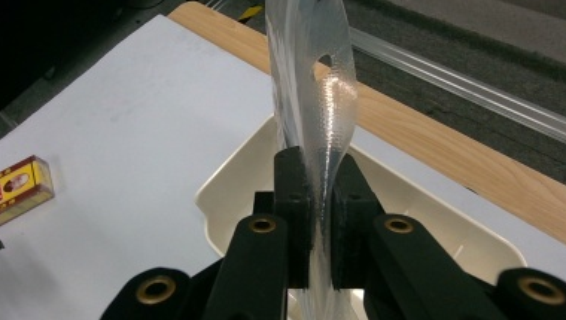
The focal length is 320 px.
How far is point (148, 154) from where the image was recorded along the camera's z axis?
0.415 meters

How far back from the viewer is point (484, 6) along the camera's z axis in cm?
123.4

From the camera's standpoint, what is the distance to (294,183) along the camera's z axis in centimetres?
8.7

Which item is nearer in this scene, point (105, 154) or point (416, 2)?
point (105, 154)

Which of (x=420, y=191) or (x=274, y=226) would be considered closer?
(x=274, y=226)

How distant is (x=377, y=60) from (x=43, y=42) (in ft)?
4.159

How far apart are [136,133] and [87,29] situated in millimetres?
1231

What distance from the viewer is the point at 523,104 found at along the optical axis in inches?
40.43

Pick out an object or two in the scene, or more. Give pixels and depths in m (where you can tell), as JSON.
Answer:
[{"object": "bag", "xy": [313, 64]}, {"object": "tub", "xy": [228, 182], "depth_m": 0.300}]

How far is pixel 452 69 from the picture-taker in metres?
1.133

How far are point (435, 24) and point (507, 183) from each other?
1.097 m

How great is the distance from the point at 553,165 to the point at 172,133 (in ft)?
3.527

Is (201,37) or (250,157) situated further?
(201,37)

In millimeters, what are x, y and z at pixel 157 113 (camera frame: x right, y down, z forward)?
(-173, -64, 442)

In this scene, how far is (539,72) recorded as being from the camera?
3.521ft

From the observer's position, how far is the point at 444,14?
1.249 metres

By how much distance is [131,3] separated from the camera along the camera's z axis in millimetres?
1580

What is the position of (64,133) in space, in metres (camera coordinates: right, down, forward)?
(-0.307, -0.038, 0.451)
